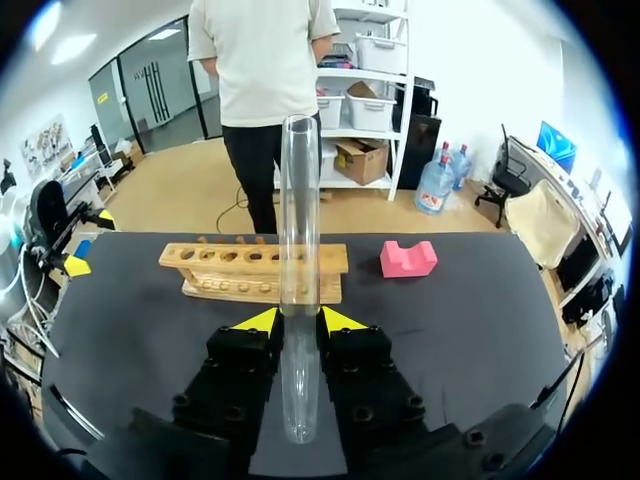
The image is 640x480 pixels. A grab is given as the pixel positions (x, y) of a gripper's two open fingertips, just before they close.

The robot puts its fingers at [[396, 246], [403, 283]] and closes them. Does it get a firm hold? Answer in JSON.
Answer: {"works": true}

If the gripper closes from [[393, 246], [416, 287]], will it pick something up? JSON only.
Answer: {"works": true}

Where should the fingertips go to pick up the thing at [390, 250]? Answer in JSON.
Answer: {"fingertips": [[403, 247], [408, 282]]}

